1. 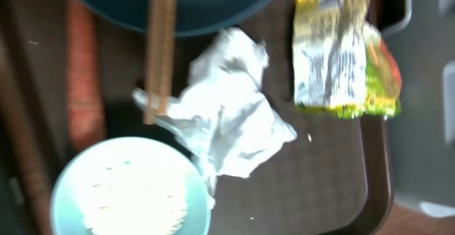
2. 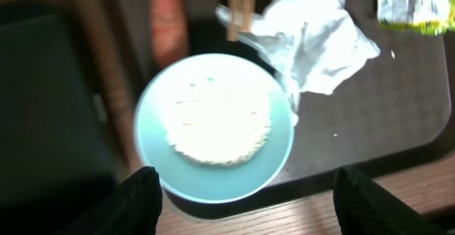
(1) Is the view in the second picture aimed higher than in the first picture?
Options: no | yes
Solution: no
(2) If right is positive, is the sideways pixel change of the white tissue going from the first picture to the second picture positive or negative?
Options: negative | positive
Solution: positive
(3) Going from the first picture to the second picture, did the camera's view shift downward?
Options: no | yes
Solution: yes
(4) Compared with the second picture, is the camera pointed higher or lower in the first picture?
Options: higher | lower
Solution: higher
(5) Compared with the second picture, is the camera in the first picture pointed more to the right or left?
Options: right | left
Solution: right
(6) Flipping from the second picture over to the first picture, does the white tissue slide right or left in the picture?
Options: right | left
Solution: left
